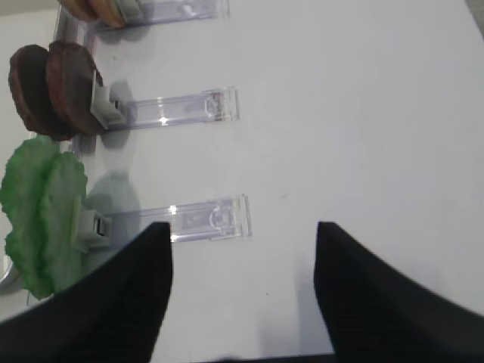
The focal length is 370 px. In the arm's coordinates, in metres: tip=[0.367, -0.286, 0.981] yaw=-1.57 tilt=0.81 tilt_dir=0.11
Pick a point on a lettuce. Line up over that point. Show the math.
Lettuce: at (41, 211)
Where the gripper would land: (269, 300)
Offset right in the image ≈ -0.144 m
Offset up in the image ≈ 0.048 m
Image right, in the arm's axes = (cos(yaw), sin(yaw)) = (cos(-1.57), sin(-1.57)) = (0.001, -1.000)
Image up, in the arm's axes = (-sin(yaw), cos(yaw)) = (1.000, 0.001)
Move = offset right × image right + offset up × image up = -0.144 × (0.001, -1.000) + 0.048 × (1.000, 0.001) = (0.048, 0.144) m
Goal = tip + move = (0.367, -0.286) + (0.048, 0.144) = (0.415, -0.142) m
Length of the move = √(0.048² + 0.144²) = 0.152 m
Lined up already (within 0.02 m)? 0.152 ≥ 0.02, so no
